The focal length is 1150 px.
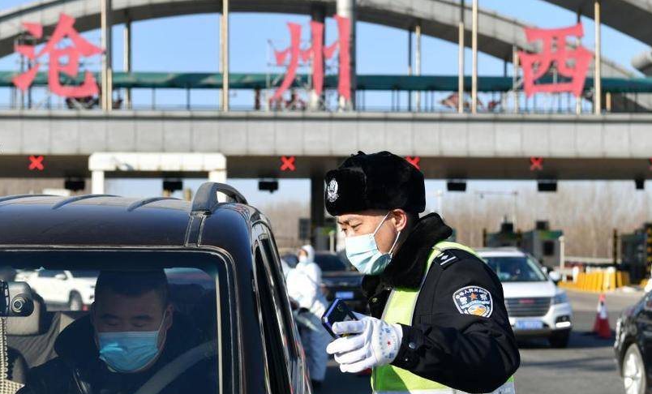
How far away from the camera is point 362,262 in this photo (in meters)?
3.66

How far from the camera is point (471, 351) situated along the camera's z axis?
3002mm

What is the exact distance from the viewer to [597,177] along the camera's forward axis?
1907 inches

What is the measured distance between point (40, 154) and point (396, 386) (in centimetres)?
3433

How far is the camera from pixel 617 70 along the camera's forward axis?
175 ft

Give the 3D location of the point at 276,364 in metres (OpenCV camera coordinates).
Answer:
(-0.15, 0.51, 3.53)

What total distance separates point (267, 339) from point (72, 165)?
3954cm

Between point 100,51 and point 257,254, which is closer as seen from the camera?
point 257,254

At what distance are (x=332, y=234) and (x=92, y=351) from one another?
4331 centimetres

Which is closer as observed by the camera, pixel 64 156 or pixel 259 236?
pixel 259 236

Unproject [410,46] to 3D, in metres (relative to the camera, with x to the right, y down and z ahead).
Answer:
(3.81, -6.77, 51.78)

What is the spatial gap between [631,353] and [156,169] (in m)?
25.1

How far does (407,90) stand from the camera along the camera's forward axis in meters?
48.4

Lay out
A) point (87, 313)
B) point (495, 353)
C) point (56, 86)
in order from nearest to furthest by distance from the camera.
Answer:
point (495, 353), point (87, 313), point (56, 86)

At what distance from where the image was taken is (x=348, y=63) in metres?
37.3

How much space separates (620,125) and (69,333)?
118 feet

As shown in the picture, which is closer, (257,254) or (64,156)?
(257,254)

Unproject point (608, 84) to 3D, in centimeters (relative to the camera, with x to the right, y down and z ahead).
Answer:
(1191, -473, 4861)

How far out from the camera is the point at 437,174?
4593 cm

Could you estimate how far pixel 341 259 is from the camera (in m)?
26.3

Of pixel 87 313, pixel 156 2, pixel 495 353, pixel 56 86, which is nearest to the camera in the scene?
pixel 495 353

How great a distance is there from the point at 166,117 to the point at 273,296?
32.8 m

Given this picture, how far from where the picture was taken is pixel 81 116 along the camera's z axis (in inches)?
1432
